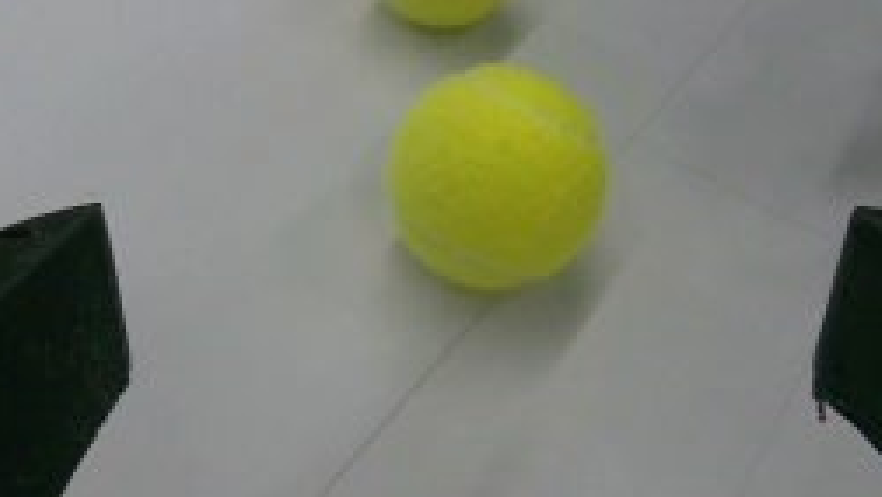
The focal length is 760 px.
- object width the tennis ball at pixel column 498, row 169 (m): 0.061
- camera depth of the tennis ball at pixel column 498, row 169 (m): 0.201
